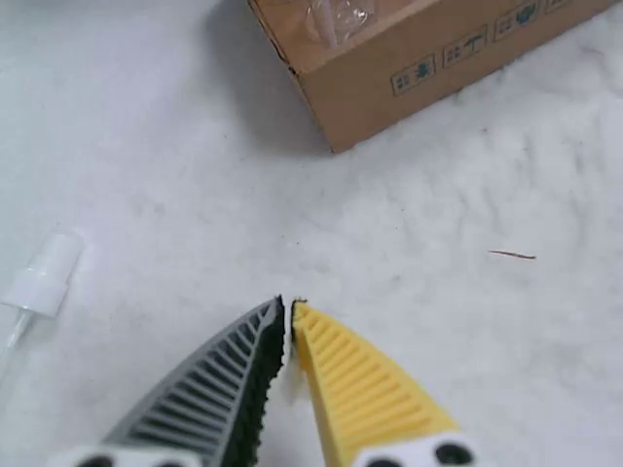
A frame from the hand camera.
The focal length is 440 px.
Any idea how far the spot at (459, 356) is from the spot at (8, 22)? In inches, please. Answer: around 15.5 inches
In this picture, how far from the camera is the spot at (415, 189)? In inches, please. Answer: around 6.9 inches
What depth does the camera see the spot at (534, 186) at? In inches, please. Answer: around 6.3 inches
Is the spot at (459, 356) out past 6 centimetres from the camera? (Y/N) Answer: Y
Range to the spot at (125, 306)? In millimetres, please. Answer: around 198 millimetres
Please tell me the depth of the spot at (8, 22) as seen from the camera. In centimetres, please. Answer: around 33.4 centimetres
